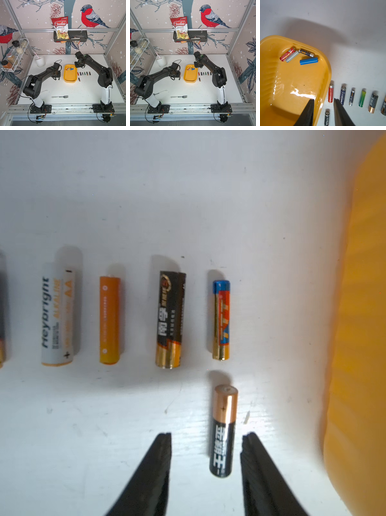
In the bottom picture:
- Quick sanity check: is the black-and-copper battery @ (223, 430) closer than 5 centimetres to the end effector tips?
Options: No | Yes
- Yes
